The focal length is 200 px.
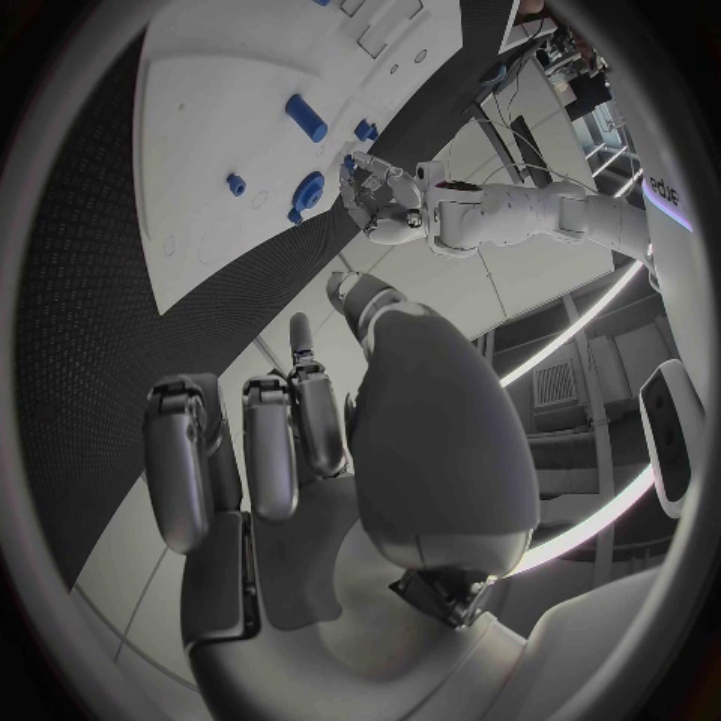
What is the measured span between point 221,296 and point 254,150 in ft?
0.84

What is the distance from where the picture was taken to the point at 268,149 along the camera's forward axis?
14.5cm

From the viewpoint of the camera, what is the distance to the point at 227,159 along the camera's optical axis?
116 mm

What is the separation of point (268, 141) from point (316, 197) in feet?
0.53

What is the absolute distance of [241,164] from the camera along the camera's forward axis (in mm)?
133

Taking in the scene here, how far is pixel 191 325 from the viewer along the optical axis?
28.5cm

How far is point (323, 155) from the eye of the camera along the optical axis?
237mm

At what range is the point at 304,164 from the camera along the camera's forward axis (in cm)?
21.9

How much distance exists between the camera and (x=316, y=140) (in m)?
0.13

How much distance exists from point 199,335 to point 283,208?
0.861 ft

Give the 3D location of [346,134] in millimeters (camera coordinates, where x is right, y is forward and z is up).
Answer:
(-14, 225, 262)

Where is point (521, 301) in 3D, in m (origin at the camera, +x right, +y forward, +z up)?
(0.970, 0.934, 0.273)

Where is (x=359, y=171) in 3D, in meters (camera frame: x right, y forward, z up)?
(0.009, 0.382, 0.337)

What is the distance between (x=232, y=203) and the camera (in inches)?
6.62

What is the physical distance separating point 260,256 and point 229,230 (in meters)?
0.16

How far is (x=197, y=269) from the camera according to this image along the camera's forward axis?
0.20 metres
